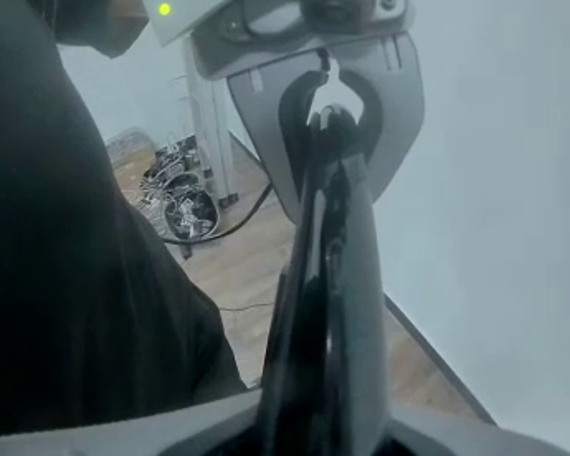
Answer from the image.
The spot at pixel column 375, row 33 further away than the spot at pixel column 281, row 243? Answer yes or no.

No.

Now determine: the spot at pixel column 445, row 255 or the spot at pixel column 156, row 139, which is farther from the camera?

The spot at pixel column 156, row 139 is the more distant one.

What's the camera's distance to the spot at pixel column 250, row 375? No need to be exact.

The camera is 96 cm from the spot at pixel column 250, row 375.

